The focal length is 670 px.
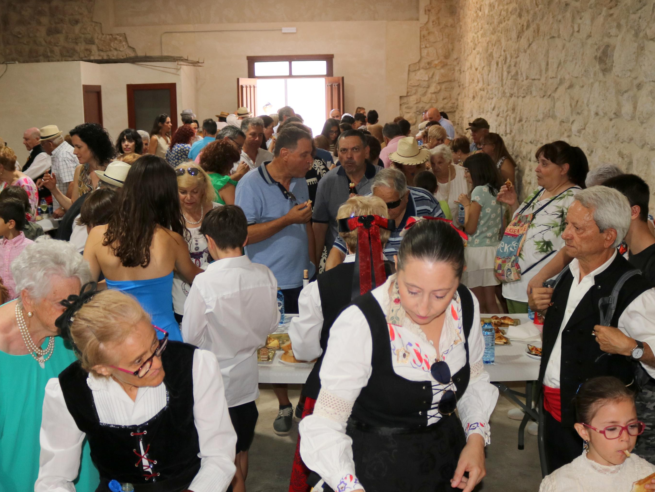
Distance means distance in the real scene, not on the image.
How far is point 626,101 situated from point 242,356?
134 inches

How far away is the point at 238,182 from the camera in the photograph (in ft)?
14.4

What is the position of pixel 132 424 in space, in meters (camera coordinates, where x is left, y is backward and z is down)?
(0.52, -1.80, 0.48)

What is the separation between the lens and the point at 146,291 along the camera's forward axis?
292 centimetres

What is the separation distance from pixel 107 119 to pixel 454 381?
12105mm

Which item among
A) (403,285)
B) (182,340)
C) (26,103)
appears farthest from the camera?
(26,103)

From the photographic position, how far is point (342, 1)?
13363 millimetres

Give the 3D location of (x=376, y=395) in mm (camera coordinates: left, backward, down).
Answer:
(-131, -1777, 394)

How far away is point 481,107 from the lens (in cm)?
1072

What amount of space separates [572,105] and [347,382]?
511cm

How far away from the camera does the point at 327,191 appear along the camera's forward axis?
14.9 feet

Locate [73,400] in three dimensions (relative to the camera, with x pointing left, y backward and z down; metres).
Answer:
(0.69, -1.81, 0.42)

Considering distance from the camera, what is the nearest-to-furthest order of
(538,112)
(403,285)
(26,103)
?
(403,285)
(538,112)
(26,103)

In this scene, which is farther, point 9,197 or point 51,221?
point 51,221

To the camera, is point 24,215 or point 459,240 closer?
point 459,240

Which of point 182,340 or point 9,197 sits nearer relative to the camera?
point 182,340

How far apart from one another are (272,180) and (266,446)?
1.63m

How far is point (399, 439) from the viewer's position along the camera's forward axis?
1.82 metres

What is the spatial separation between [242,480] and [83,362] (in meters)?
1.52

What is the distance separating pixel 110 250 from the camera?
289cm

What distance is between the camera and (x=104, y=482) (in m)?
1.92

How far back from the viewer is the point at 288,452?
397 centimetres

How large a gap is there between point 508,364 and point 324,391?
1.54 metres
